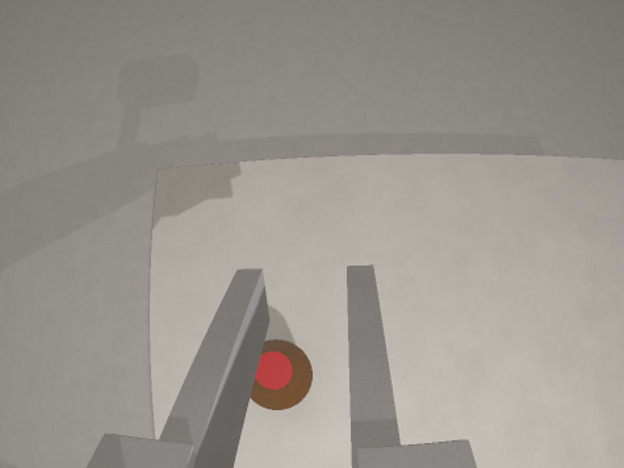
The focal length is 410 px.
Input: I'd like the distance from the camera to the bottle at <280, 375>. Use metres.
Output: About 0.305 metres.
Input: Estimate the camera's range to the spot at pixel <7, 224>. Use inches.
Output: Looks like 54.3 inches.
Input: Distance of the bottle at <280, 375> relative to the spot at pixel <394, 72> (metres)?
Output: Somewhere around 1.702 metres.
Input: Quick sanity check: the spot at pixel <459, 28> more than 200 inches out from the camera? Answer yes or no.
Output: No.
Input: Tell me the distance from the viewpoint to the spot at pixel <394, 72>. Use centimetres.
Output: Maybe 173.4 centimetres.
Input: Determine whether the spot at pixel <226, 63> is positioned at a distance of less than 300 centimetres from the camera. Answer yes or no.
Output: Yes.
